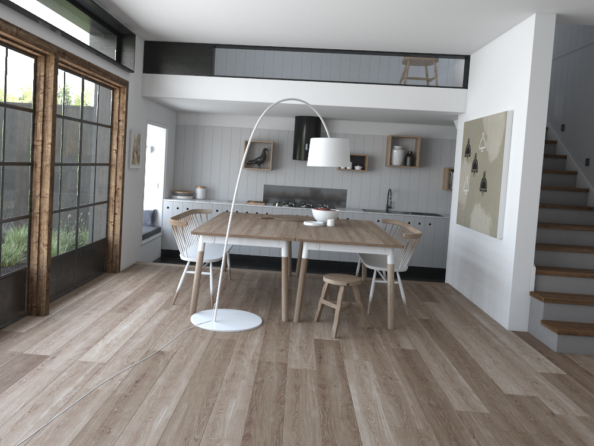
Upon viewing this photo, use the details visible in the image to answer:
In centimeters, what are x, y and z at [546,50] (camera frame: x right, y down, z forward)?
(220, -152, 468)

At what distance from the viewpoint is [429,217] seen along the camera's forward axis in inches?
313

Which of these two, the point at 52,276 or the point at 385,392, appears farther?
the point at 52,276

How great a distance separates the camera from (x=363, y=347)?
4.17 meters

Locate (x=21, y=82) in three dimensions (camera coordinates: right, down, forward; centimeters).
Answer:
(-215, -109, 390)

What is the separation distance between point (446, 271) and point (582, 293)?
6.96 ft

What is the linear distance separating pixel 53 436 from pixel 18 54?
282 centimetres

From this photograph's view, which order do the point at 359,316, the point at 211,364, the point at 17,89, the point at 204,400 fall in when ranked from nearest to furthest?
1. the point at 204,400
2. the point at 211,364
3. the point at 17,89
4. the point at 359,316

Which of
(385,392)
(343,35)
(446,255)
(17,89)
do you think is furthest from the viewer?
(446,255)

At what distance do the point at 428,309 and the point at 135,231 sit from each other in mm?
3702

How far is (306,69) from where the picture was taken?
256 inches

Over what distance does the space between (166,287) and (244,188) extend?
3183 mm

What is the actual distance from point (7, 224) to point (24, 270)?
499 millimetres

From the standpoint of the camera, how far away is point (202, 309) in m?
4.87

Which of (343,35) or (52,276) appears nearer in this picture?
(52,276)

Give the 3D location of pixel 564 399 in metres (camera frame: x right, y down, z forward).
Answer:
(1.70, 1.12, 3.50)

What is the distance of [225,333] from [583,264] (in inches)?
136

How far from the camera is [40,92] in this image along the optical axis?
13.5ft

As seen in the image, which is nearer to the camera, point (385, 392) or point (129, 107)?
point (385, 392)

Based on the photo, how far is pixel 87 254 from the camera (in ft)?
18.1

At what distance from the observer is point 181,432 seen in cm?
269

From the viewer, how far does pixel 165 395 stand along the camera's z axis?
308 centimetres

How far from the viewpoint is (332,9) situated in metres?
4.79
